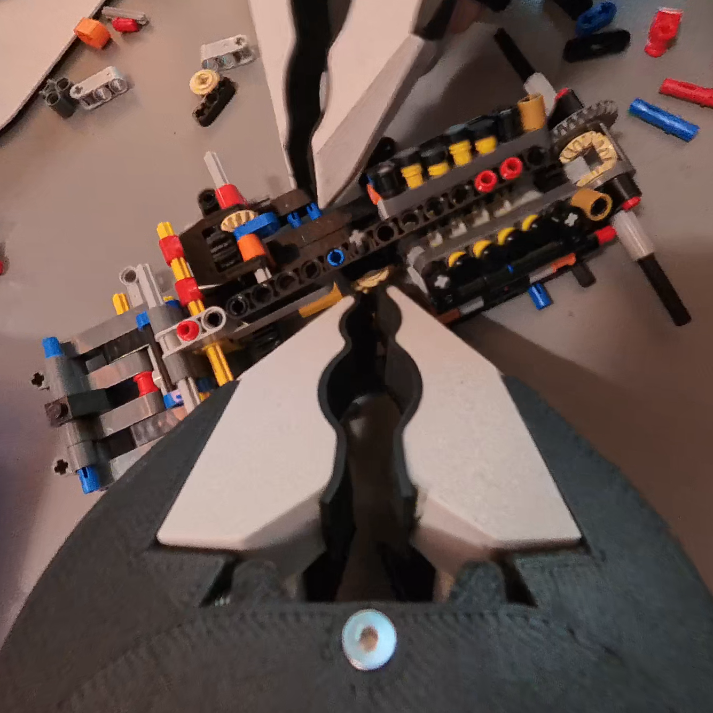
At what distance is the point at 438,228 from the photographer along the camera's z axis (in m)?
0.128

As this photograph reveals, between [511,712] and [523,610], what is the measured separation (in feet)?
0.035

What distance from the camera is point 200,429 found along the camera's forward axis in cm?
8.4

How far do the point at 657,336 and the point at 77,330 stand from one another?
21.2 cm

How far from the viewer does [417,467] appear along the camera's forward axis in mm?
75

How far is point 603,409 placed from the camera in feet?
0.442

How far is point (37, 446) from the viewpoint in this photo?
0.169 metres

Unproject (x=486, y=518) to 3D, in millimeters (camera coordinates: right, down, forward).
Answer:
(20, 25, 66)

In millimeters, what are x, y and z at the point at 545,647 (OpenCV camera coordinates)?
(22, 33, 49)

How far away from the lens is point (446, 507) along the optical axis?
0.068 meters

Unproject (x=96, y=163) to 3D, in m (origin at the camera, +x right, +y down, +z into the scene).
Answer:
(-0.114, -0.086, 0.191)

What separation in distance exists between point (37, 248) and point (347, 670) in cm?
21.0

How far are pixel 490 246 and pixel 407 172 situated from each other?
0.108ft

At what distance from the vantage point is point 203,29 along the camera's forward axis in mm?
196

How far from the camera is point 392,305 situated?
121 mm

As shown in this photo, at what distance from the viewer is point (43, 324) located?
0.588ft
